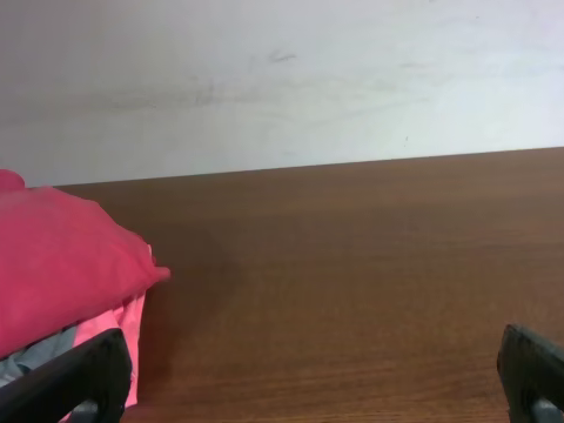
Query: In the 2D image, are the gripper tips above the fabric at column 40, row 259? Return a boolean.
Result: false
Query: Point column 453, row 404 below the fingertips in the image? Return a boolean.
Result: true
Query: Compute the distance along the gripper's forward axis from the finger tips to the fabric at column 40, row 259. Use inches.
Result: approx. 5.1 inches
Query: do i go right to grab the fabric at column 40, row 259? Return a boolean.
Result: false
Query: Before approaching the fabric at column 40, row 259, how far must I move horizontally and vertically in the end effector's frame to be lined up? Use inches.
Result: left by 6.9 inches; down by 2.3 inches
